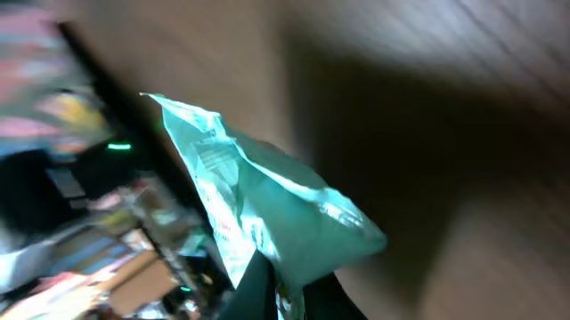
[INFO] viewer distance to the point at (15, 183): 11 in
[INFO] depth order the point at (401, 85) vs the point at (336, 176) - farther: the point at (336, 176)
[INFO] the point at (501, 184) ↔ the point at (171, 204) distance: 13 in
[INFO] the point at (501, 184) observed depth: 3 in
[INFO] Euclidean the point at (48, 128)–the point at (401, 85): 49 in
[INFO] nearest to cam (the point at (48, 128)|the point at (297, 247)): the point at (297, 247)
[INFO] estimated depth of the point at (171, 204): 14 in
